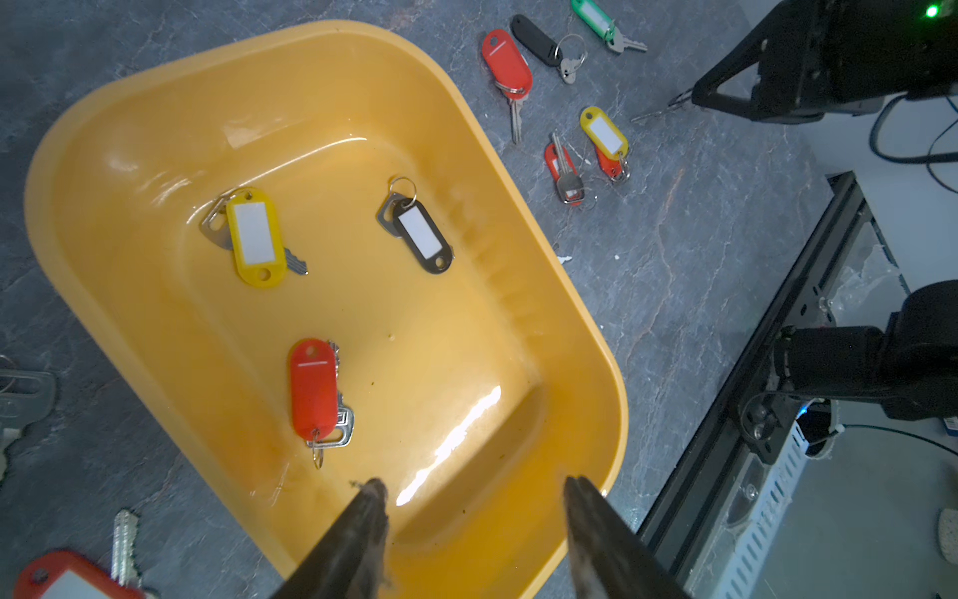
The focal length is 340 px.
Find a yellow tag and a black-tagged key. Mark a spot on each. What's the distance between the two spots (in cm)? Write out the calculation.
Yellow tag: at (597, 123), depth ≈ 27.8 cm
Black-tagged key: at (414, 223), depth ≈ 20.8 cm
Offset across the image ≈ 16.7 cm
Depth offset = 27.8 - 20.8 = 7.0 cm
Straight-line distance = √(offset across the image² + depth offset²) = √(16.7² + 7.0²) = 18.1 cm
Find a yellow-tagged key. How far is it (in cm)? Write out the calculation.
Position in the image: (257, 250)
Edge pixels: (246, 188), (266, 287)
Size in the image = √((266 - 246)² + (287 - 188)²) = 101 px
True size ≈ 5.0 cm
Depth = focal length · true size / size in the image = 340 · 5.0 / 101 = 16.8 cm
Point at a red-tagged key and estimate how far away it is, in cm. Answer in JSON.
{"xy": [314, 367], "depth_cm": 17.8}
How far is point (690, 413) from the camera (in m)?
0.293
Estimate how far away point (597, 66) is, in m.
0.295
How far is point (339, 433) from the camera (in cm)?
18.2
